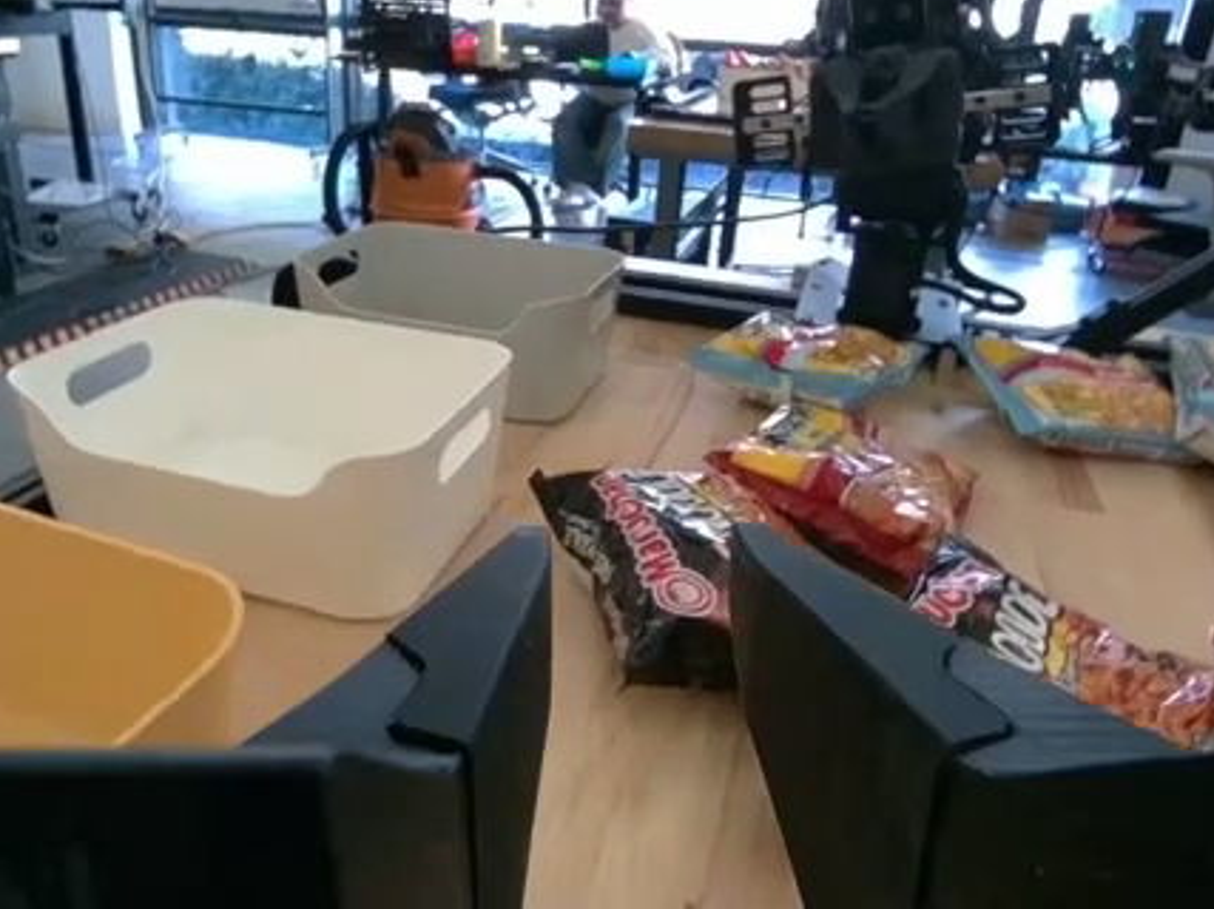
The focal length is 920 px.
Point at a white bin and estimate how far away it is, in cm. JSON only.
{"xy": [268, 438], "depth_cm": 51.7}
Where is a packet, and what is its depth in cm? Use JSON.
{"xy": [1084, 401], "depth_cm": 58.2}
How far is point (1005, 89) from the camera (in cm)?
52.5
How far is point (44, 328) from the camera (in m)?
2.765
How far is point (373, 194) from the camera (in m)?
3.547
